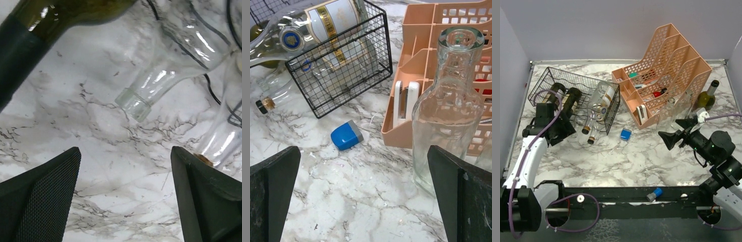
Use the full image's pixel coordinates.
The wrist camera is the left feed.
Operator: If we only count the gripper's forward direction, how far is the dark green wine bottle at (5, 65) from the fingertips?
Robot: Approximately 2.3 centimetres.
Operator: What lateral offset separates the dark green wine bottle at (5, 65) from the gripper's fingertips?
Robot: 6.6 centimetres left, more or less.
